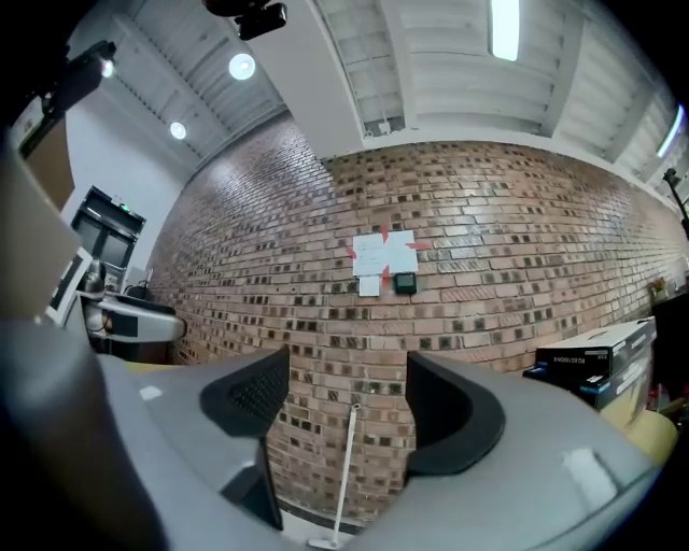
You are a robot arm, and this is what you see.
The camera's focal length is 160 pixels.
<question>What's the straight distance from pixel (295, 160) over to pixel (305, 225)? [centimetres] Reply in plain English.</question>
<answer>Measured in 3D, the distance from pixel (295, 160) to pixel (305, 225) is 87.3 cm.</answer>
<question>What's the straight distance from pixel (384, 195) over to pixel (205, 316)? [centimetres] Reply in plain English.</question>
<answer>Measured in 3D, the distance from pixel (384, 195) to pixel (205, 316) is 154.8 cm.</answer>
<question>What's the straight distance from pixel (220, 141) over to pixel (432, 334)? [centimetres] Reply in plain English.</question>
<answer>Measured in 3D, the distance from pixel (220, 141) to pixel (432, 334) is 608.7 cm.</answer>
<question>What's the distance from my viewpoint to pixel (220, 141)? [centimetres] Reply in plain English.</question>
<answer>The camera is separated from pixel (220, 141) by 312.2 cm.</answer>
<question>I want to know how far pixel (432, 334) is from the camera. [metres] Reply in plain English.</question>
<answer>The z-distance from the camera to pixel (432, 334) is 0.571 m.</answer>
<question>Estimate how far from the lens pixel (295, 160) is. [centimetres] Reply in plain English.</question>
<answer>The distance between the lens and pixel (295, 160) is 132.2 cm.</answer>
